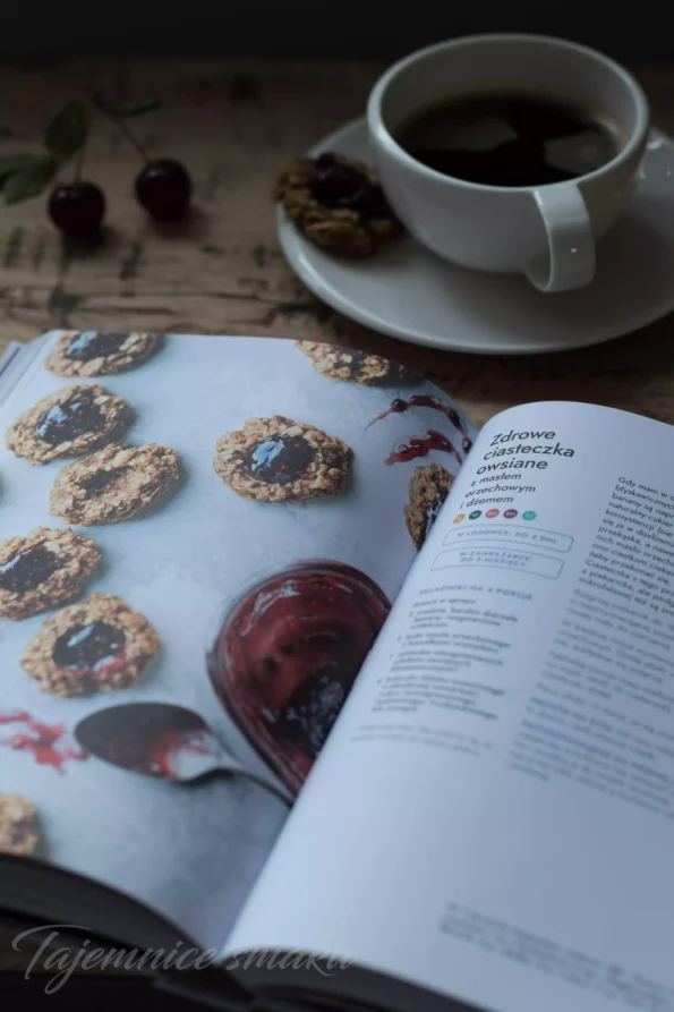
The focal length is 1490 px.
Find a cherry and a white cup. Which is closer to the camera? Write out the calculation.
Cherry: pixel (163, 188), depth ≈ 56.0 cm
White cup: pixel (508, 211), depth ≈ 47.5 cm
Depths: 47.5 < 56.0
Closer to the camera: white cup
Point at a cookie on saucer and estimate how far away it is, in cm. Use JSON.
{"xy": [337, 204], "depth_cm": 53.8}
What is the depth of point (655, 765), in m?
0.37
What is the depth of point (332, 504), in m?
0.42
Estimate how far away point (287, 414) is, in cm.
44.2
